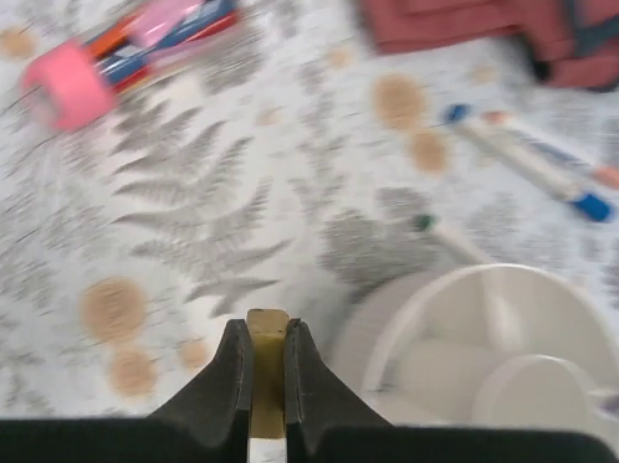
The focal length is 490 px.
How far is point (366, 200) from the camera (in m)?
0.336
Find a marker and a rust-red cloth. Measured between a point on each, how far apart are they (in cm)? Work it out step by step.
Marker: at (497, 140), depth ≈ 34.2 cm
Rust-red cloth: at (418, 6), depth ≈ 32.8 cm
Difference in the image plane ≈ 10.6 cm
Depth difference = 34.2 - 32.8 = 1.4 cm
Straight-line distance = sqrt(difference in the image plane^2 + depth difference^2) = sqrt(10.6^2 + 1.4^2) = 10.7 cm
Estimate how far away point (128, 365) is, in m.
0.303
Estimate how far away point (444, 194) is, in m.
0.347
